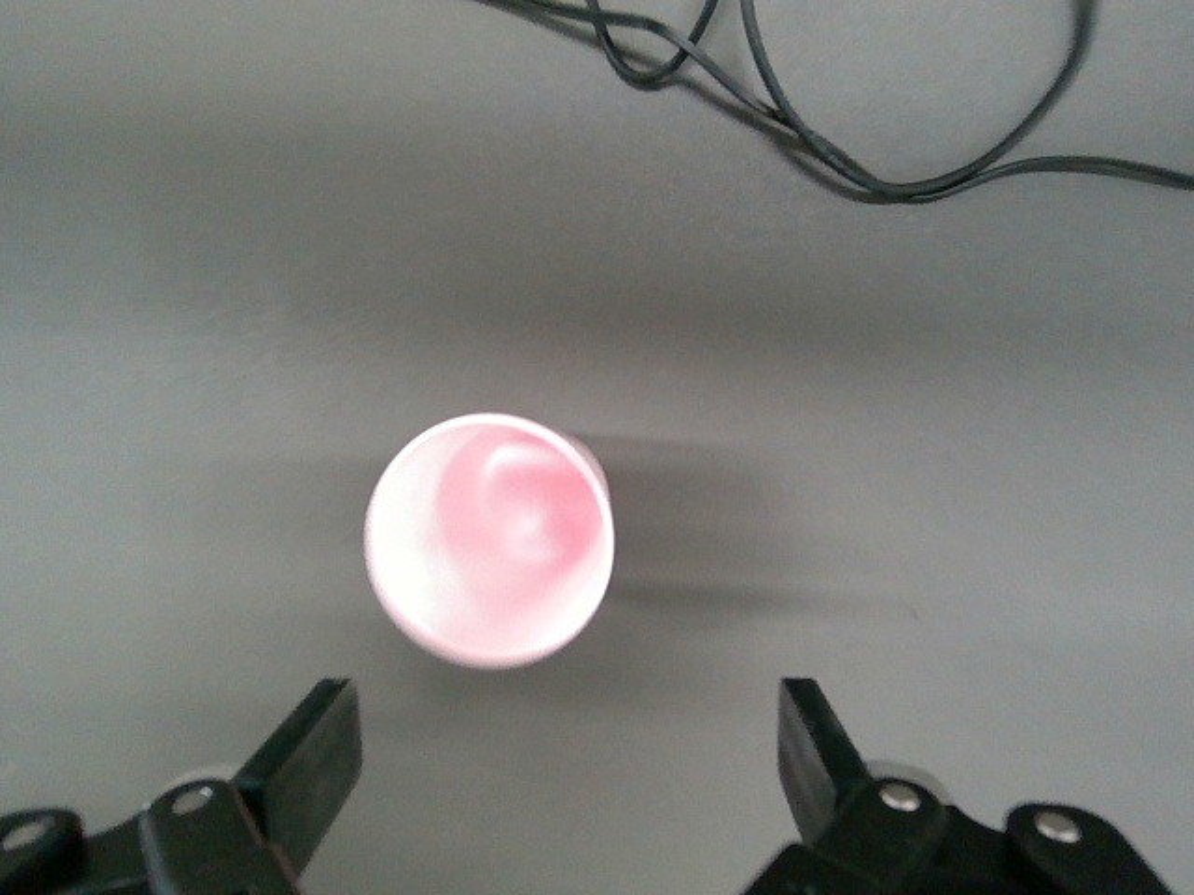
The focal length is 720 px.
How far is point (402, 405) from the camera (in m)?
0.306
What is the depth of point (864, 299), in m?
0.284
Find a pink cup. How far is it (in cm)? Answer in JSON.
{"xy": [487, 521], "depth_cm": 28.6}
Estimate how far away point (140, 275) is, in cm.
31.2
